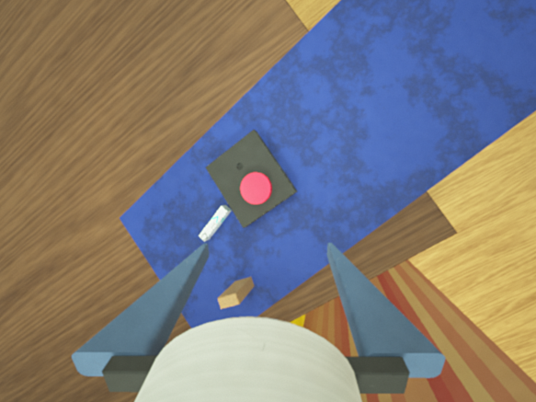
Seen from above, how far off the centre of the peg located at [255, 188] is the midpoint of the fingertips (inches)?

2.6

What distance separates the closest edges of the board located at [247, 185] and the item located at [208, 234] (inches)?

0.2

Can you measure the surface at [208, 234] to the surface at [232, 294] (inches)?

3.4

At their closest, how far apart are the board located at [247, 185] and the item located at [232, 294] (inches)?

2.6

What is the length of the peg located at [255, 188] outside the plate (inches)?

0.3

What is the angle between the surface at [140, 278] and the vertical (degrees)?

90

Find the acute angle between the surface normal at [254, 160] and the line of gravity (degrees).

0

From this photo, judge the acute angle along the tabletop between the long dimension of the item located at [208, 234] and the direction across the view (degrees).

51

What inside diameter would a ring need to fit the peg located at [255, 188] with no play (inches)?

1.5

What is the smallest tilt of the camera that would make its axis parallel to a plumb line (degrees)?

16

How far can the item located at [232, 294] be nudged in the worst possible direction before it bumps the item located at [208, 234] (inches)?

2.6

